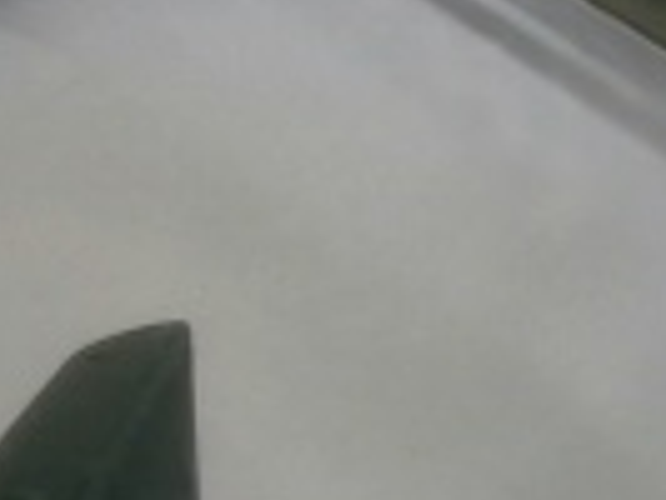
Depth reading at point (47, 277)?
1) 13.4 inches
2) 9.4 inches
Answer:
2)
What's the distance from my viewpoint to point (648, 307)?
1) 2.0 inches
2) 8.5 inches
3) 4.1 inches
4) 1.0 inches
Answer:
2)
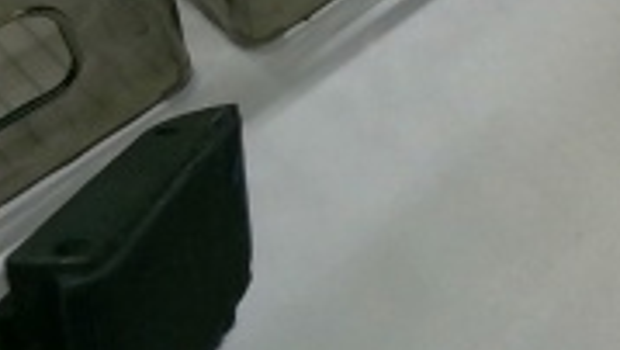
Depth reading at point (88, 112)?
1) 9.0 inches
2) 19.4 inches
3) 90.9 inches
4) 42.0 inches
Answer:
1)
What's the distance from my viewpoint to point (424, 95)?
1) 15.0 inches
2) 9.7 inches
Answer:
2)
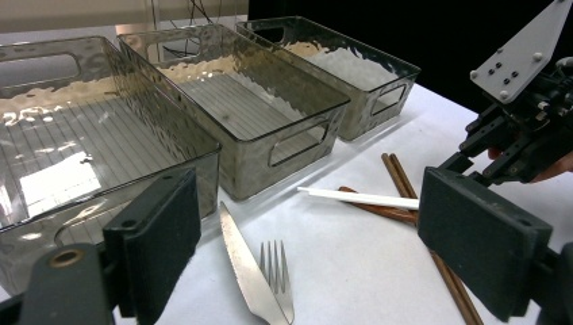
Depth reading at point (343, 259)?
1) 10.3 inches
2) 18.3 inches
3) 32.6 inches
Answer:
1)
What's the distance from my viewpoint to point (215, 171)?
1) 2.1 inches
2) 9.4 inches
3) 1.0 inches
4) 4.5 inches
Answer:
2)
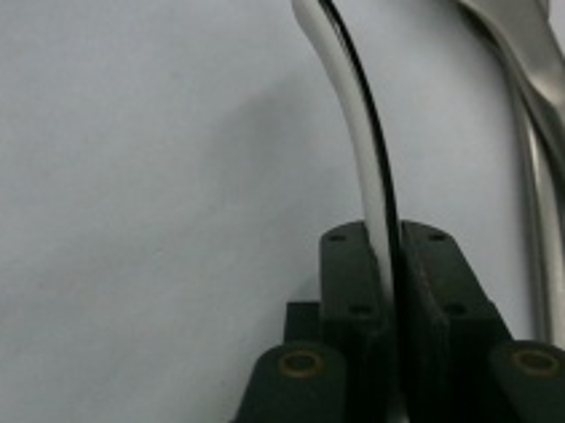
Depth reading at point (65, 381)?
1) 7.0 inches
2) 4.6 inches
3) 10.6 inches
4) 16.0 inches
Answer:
2)
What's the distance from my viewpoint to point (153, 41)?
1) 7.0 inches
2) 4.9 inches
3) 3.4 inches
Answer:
2)
